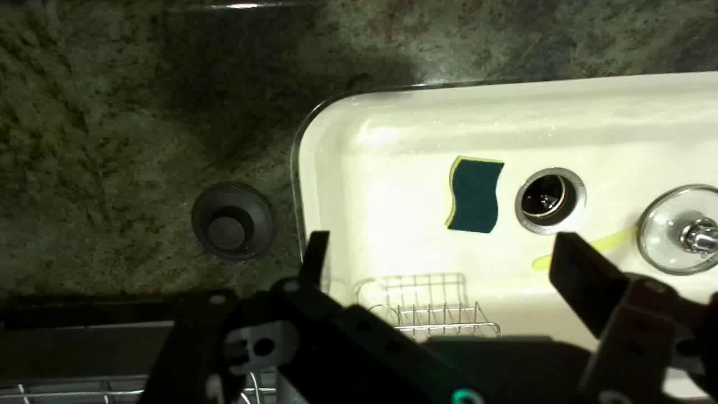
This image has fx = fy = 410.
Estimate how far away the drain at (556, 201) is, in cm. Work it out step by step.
Physical size ≈ 10.5 cm
Endpoints: (516, 201), (585, 201)
Apparent size = 585 − 516 = 69 px
Distance from the camera = focal length × physical size ÷ apparent size = 410 × 10.5 ÷ 69 = 62.4 cm
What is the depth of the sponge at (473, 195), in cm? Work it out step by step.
Physical size ≈ 12.0 cm
Endpoints: (469, 231), (478, 158)
Apparent size = √((478 − 469)² + (231 − 158)²) = 74 px
Distance from the camera = focal length × physical size ÷ apparent size = 410 × 12.0 ÷ 74 = 66.5 cm
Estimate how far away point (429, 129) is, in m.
0.607
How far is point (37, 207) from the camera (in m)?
0.427
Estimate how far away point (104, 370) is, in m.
0.401
